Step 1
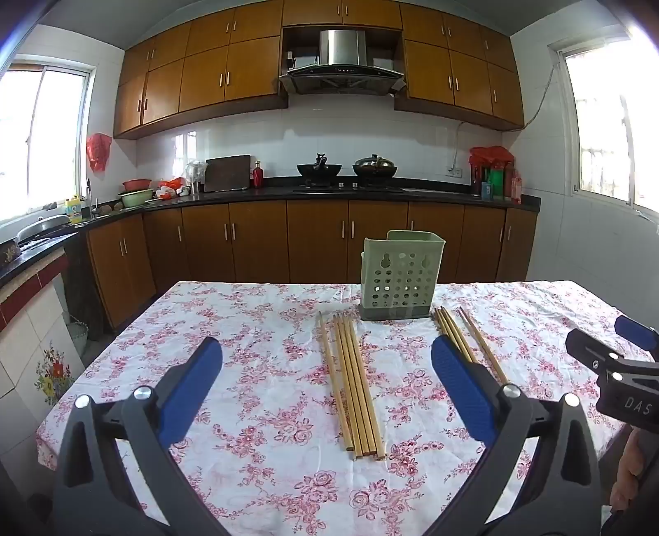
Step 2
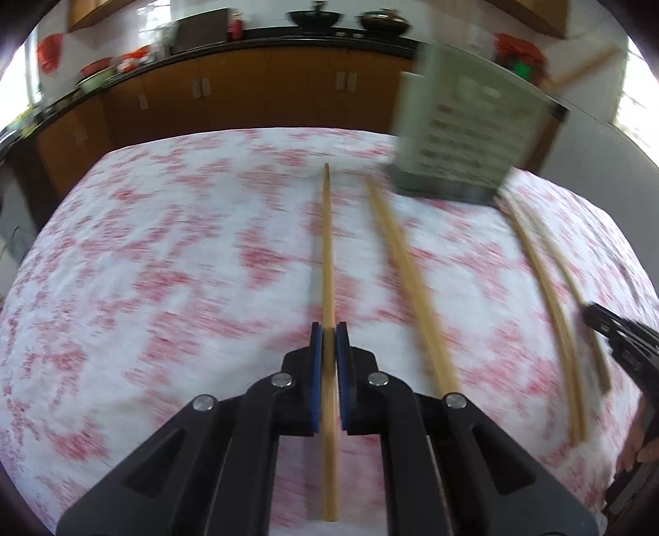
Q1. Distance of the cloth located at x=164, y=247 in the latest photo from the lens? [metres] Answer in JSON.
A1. {"estimate_m": 0.15}

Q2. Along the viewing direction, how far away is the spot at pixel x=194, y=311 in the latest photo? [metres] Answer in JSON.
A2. {"estimate_m": 0.13}

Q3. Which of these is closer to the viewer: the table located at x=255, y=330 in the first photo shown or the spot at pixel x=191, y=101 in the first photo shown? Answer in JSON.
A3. {"estimate": "table located at x=255, y=330 in the first photo shown"}

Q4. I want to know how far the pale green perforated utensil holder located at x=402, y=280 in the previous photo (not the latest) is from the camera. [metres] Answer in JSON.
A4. {"estimate_m": 0.39}

